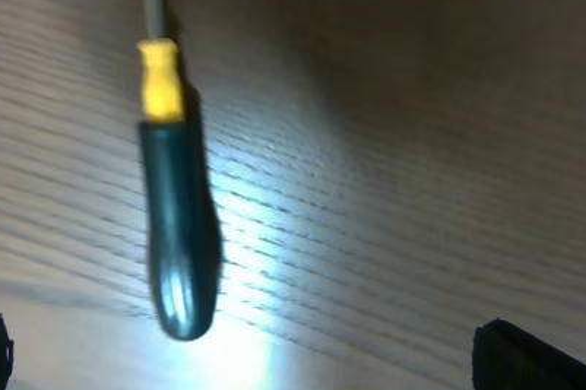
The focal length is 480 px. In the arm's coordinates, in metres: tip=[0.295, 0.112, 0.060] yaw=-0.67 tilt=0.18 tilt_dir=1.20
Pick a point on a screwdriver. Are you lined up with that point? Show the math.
Screwdriver: at (183, 224)
Going straight down, the gripper lands at: (252, 213)
Gap right in the picture ≈ -0.022 m
Gap up in the picture ≈ 0.002 m
Picture right, in the arm's axes = (cos(yaw), sin(yaw)) = (cos(-0.67), sin(-0.67)) = (0.784, -0.621)
Picture up, in the arm's axes = (-sin(yaw), cos(yaw)) = (0.621, 0.784)
Move = gap right × picture right + gap up × picture up = -0.022 × (0.784, -0.621) + 0.002 × (0.621, 0.784) = (-0.016, 0.015) m
New position = tip + move = (0.295, 0.112) + (-0.016, 0.015) = (0.279, 0.127) m
Distance to move = √((-0.016)² + 0.015²) = 0.022 m
Lined up (within 0.02 m)? 0.022 ≥ 0.02, so no
